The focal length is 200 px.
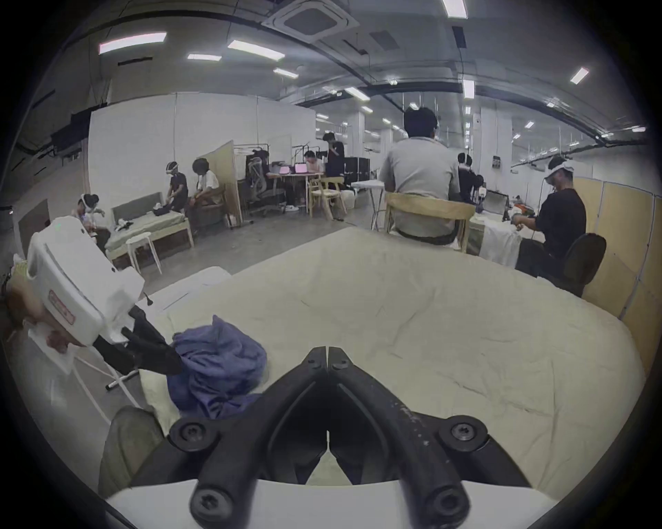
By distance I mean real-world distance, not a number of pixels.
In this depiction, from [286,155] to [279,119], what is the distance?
4.876ft

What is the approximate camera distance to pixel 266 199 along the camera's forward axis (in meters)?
3.479

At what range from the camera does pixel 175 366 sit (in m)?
0.173

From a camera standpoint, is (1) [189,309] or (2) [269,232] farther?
(2) [269,232]

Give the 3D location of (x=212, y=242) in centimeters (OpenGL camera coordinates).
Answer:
(-159.5, 29.8, -231.4)

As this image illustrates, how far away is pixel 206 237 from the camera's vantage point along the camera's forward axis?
2.518 meters

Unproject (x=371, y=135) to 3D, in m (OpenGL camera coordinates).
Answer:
(1.658, 5.328, -6.825)

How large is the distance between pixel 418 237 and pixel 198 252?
237.0 centimetres

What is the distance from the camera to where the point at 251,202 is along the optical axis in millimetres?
3309

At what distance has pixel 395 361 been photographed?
0.342 metres

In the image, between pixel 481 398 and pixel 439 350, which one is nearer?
pixel 481 398

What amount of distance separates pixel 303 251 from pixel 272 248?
4.563 feet

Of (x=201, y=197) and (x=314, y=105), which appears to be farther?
(x=314, y=105)

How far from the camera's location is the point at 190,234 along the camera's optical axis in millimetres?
2131

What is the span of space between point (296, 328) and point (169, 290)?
2.703ft

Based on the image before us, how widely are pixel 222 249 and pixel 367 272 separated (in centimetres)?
203.3

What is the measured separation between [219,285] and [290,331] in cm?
32.5

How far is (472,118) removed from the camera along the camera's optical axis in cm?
396.5

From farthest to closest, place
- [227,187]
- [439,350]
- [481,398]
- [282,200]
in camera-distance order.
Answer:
[282,200] → [227,187] → [439,350] → [481,398]

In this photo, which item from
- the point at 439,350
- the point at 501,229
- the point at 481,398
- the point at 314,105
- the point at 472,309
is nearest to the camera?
the point at 481,398

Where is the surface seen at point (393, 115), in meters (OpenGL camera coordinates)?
(2.479, 5.974, -6.089)

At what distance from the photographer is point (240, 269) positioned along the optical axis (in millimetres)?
1671

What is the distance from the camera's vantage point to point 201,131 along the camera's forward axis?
9.580 feet
